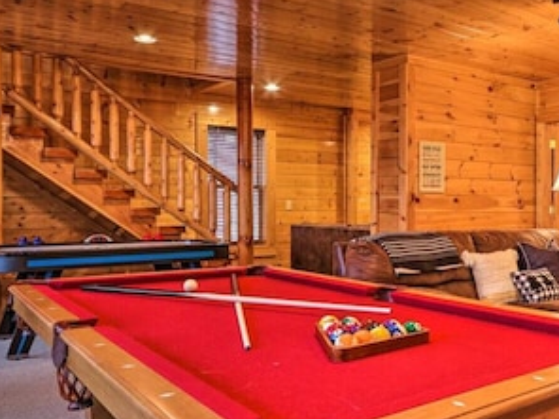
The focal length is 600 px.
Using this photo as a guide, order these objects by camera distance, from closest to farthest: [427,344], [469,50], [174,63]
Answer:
[427,344]
[469,50]
[174,63]

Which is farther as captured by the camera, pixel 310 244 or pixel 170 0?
pixel 310 244

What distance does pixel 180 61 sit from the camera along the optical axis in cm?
586

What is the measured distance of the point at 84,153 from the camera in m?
5.79

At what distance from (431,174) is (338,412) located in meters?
4.42

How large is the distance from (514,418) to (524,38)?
4.27 meters

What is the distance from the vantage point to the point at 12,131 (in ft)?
18.1

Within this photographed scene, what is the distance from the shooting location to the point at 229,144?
25.8 ft

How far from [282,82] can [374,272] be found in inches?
137

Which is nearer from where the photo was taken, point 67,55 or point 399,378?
point 399,378

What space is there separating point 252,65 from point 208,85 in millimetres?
1225

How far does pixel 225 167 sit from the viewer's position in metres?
7.86

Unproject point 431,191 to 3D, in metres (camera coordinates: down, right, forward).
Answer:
(-0.16, 1.37, 5.24)

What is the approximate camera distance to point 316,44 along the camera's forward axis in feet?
16.7

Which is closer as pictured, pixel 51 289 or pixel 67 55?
pixel 51 289

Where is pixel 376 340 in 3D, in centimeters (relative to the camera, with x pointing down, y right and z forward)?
(32, 24, 146)

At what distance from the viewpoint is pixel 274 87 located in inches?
276

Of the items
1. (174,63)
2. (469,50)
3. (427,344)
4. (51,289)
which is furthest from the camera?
(174,63)

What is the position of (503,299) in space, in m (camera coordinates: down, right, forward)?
(0.62, 1.55, 3.97)

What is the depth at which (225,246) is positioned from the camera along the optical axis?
4729 mm

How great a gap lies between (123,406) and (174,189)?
5963 millimetres

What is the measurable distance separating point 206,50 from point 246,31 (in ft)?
2.42

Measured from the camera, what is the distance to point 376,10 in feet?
13.4
